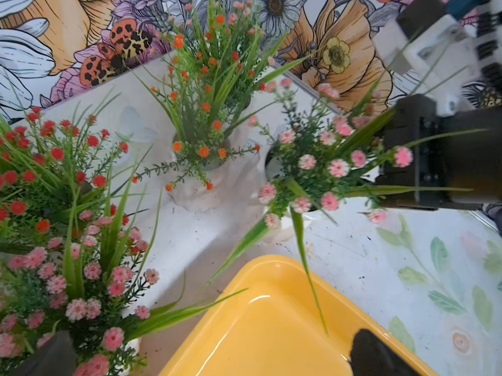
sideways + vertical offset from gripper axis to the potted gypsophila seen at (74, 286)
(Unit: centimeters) 9.1 cm left; 4.8 cm down
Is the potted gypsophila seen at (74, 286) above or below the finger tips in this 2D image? above
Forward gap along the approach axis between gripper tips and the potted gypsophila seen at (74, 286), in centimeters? 7.5 cm
